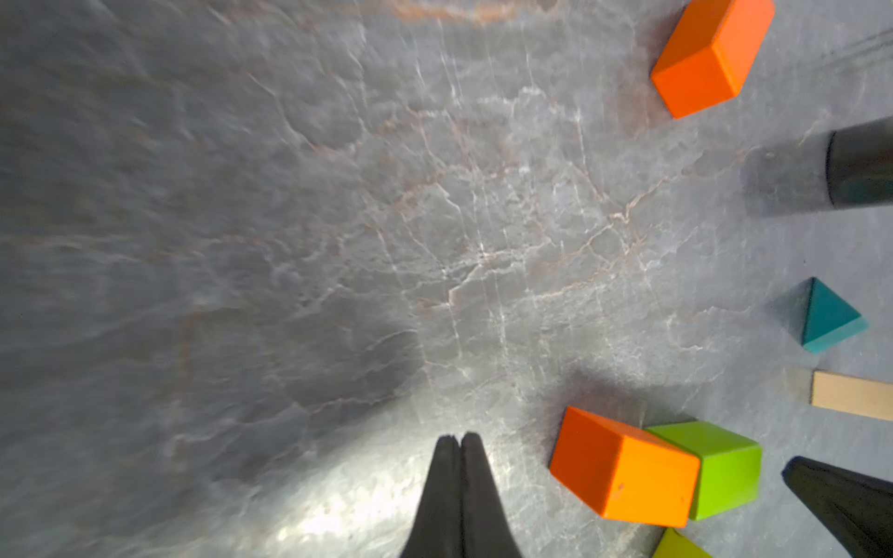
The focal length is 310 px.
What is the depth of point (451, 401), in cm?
12.0
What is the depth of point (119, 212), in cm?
7.8
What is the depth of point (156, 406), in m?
0.08
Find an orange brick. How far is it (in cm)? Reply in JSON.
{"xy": [624, 471], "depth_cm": 12.0}
